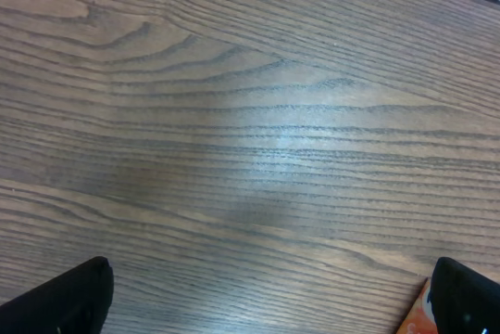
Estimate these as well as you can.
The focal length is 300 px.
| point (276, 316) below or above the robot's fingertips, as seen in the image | Below. |
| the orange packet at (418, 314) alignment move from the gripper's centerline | 4.6 in right / 5.2 in down. |
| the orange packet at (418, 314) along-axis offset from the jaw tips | 3.4 in. |
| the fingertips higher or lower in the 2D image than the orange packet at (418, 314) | Higher. |
